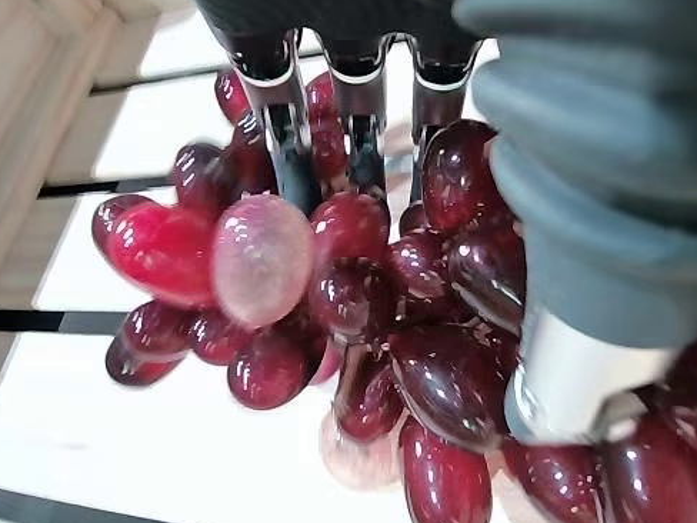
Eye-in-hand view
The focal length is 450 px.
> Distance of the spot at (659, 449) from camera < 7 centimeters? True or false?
false
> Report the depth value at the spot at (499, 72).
5.9 centimeters
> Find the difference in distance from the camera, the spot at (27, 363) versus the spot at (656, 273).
16.8 centimeters
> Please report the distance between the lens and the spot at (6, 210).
25.9 centimeters
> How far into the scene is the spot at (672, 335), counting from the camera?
6.1 centimeters
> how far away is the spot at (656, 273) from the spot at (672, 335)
1.4 centimeters
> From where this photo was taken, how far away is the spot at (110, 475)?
18.1 centimeters
